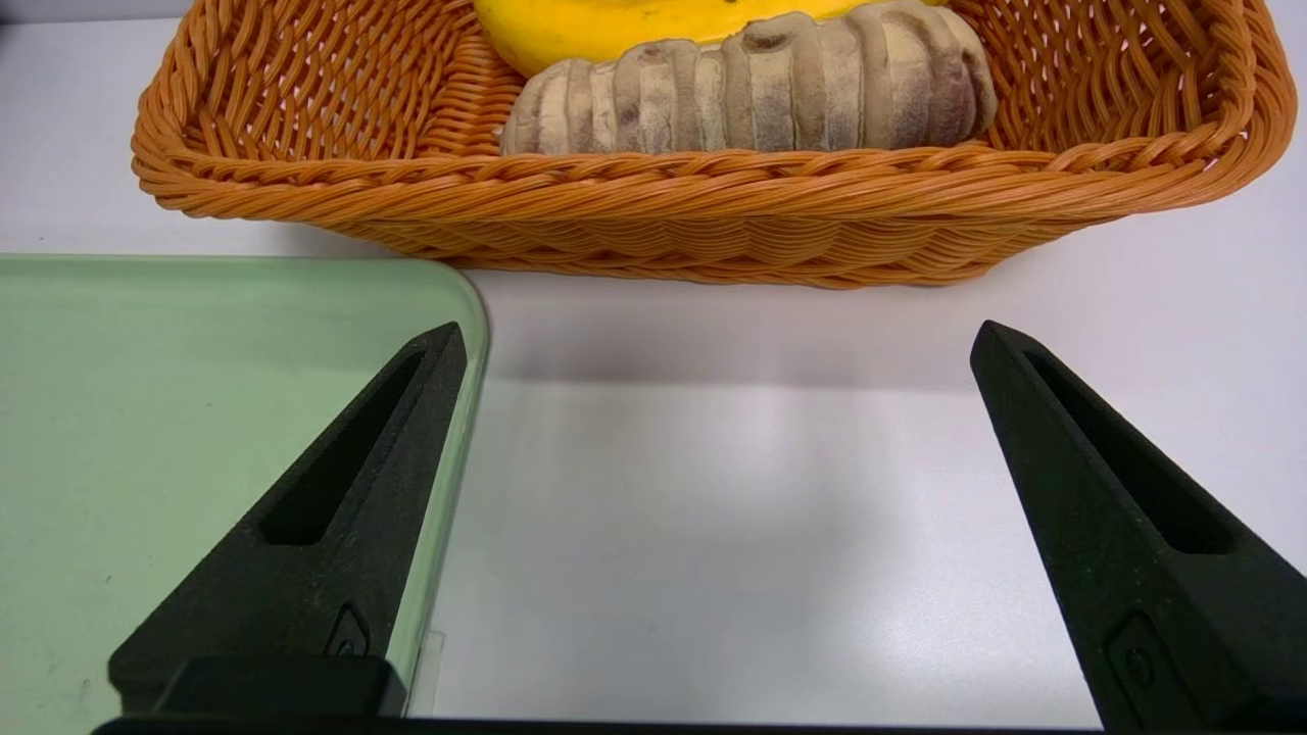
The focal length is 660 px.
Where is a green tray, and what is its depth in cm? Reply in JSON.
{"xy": [153, 408], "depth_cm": 24.9}
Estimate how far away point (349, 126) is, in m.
0.248
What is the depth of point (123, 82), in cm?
34.2
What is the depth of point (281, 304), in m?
0.261
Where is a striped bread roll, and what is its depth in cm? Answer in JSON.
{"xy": [756, 87], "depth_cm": 18.3}
